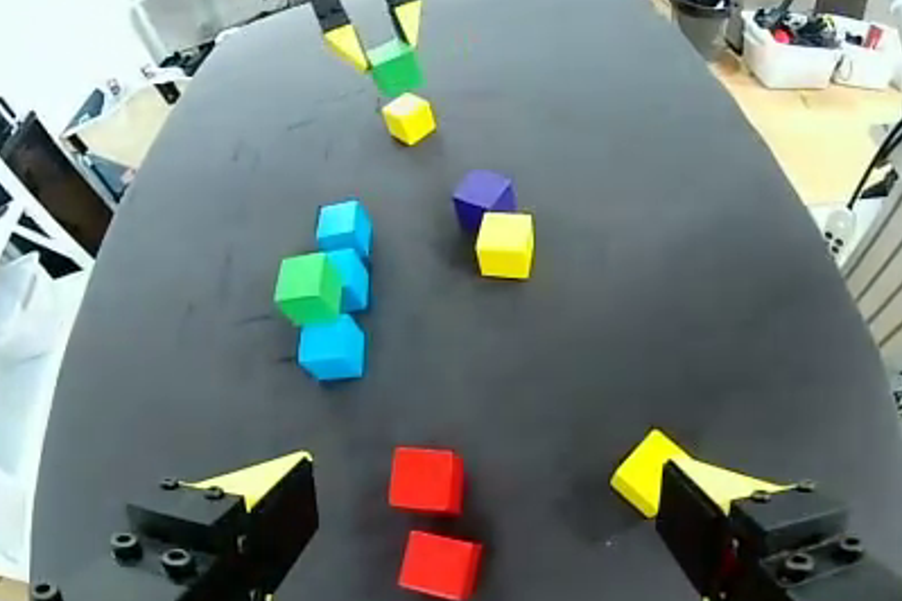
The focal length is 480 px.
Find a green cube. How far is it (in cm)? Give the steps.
Location: (310, 283)
Opposite edges: (308, 256), (308, 324)
Span in the image = 324 − 256 = 68 px
True span ≈ 3.9 cm
Depth = focal length × true span / span in the image = 480 × 3.9 / 68 = 27.5 cm
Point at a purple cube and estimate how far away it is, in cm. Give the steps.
Location: (480, 193)
Opposite edges: (456, 211), (509, 181)
Span in the image = √((509 − 456)² + (211 − 181)²) = 61 px
True span ≈ 4.1 cm
Depth = focal length × true span / span in the image = 480 × 4.1 / 61 = 32.3 cm
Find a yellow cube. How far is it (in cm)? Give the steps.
Location: (505, 233)
Opposite edges: (504, 213), (504, 276)
Span in the image = 276 − 213 = 63 px
True span ≈ 4.0 cm
Depth = focal length × true span / span in the image = 480 × 4.0 / 63 = 30.5 cm
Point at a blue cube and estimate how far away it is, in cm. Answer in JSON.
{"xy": [331, 346], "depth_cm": 26.6}
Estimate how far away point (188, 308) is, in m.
0.339
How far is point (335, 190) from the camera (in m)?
0.383
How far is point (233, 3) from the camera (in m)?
2.459
